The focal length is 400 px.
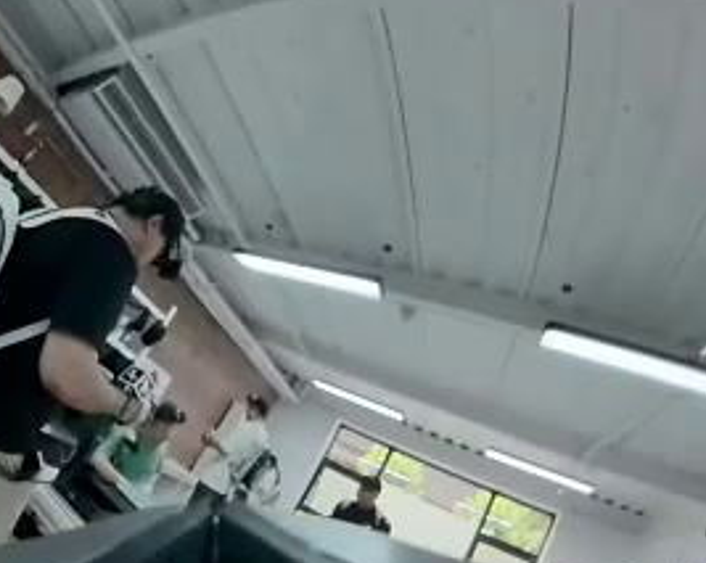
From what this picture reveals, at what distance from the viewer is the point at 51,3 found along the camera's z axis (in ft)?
6.297

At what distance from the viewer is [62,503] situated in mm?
873

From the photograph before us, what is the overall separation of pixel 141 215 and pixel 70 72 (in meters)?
2.246

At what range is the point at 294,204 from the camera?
3.022 m

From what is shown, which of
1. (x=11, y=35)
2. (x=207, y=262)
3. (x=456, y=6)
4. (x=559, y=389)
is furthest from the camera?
(x=207, y=262)

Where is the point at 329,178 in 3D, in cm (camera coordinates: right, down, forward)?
(-14.0, -68.0, 263.3)

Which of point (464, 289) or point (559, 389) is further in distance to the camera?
point (559, 389)

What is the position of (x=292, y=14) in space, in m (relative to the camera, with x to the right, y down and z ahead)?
(-0.193, -1.126, 1.519)

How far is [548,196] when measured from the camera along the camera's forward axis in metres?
2.057

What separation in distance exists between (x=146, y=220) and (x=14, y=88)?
1781 mm

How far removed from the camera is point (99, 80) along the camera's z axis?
2.138 meters

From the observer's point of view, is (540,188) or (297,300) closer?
(540,188)

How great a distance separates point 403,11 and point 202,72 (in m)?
1.307

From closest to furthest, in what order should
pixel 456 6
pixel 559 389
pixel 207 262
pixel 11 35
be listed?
1. pixel 456 6
2. pixel 11 35
3. pixel 559 389
4. pixel 207 262

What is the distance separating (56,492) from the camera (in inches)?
35.84

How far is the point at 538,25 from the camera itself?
1.426 meters

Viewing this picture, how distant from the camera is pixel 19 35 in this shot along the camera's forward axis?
78.74 inches

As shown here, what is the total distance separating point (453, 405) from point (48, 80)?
492.3 cm

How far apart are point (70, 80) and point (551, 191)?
3183 millimetres

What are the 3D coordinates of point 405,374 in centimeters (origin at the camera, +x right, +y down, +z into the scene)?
(63.6, 106.4, 470.8)

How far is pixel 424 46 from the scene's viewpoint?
1.675 m

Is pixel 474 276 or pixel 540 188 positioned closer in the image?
pixel 540 188

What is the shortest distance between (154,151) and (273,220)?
1129 millimetres
